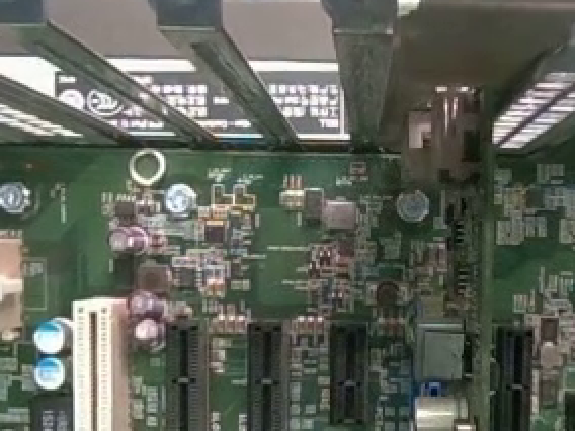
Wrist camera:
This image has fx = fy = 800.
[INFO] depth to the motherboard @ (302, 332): 20.2 cm
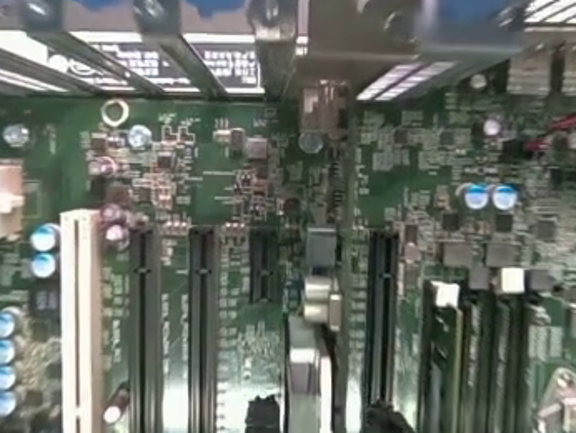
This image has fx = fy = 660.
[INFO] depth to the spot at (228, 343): 22.9 cm
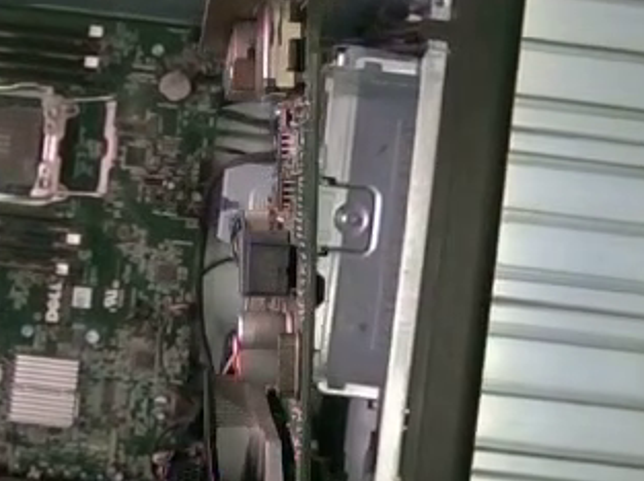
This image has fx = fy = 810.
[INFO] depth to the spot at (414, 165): 39.8 cm
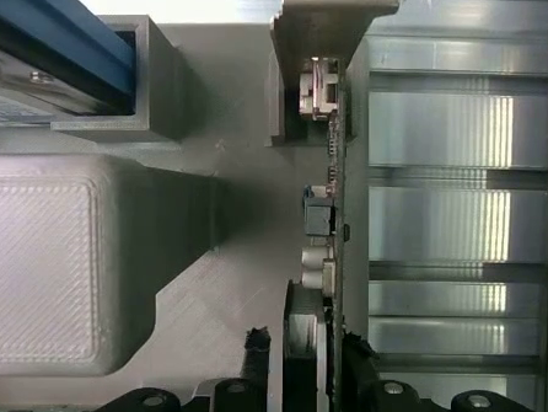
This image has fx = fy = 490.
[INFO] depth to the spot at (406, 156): 20.3 cm
